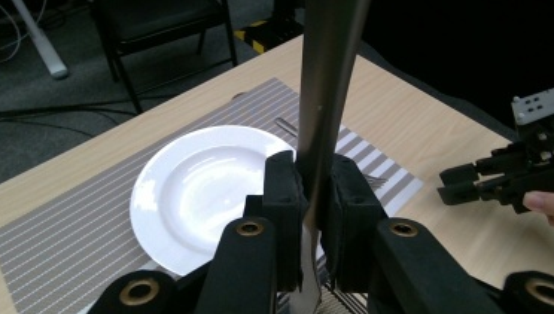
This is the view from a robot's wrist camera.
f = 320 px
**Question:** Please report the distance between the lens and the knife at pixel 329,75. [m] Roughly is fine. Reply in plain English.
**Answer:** The camera is separated from the knife at pixel 329,75 by 0.07 metres.

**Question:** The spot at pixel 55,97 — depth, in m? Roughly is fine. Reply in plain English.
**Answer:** Along the camera's viewing axis, the spot at pixel 55,97 is 1.43 metres out.

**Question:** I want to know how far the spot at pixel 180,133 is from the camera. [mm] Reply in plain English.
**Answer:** The depth of the spot at pixel 180,133 is 482 millimetres.

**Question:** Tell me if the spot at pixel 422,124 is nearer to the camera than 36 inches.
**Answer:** Yes.

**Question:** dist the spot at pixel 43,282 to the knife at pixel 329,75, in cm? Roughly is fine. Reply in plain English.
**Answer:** Going straight from the spot at pixel 43,282 to the knife at pixel 329,75 covers 40 centimetres.

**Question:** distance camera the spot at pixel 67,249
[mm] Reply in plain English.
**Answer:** Seen from the camera, the spot at pixel 67,249 lies at a depth of 363 millimetres.

